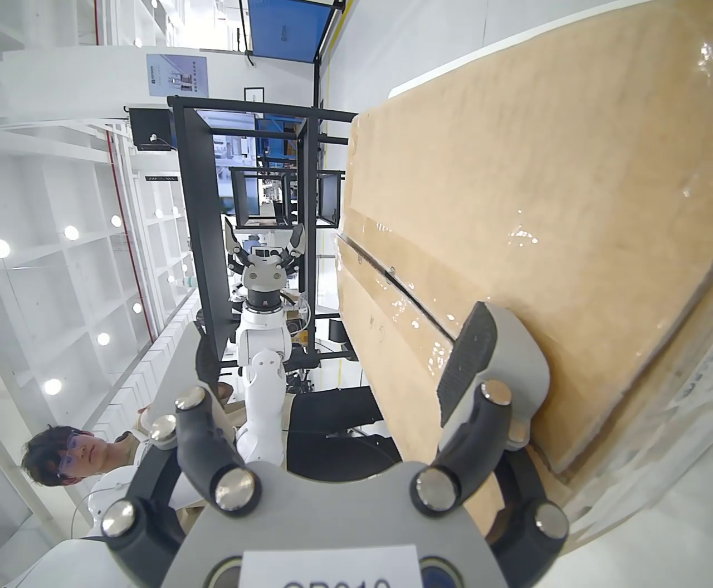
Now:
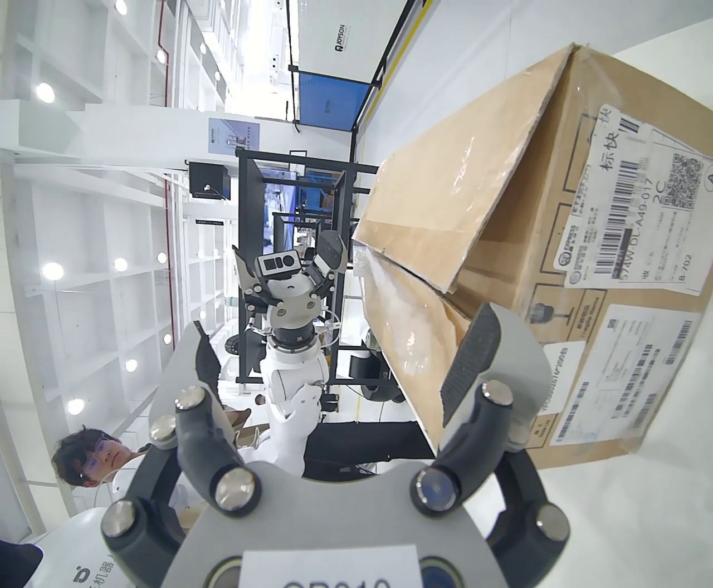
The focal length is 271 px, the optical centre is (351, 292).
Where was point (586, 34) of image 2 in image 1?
out of view
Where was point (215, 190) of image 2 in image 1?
[163, 140]
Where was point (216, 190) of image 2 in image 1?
[164, 140]
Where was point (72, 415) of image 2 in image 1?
[50, 396]
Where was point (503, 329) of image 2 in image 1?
moved
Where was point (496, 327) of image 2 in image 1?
on the gripper
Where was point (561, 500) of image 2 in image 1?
hidden
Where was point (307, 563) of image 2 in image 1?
on the gripper
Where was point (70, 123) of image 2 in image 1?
out of view
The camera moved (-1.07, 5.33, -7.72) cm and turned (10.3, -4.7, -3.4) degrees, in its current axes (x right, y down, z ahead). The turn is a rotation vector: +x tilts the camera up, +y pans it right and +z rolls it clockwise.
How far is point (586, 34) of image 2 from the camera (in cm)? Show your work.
In image 1: out of view, so can't triangulate
Estimated depth ≈ 77.0 cm
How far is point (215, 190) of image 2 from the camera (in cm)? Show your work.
In image 1: (163, 140)
Lens distortion: too large to triangulate
Estimated depth ≈ 375.6 cm
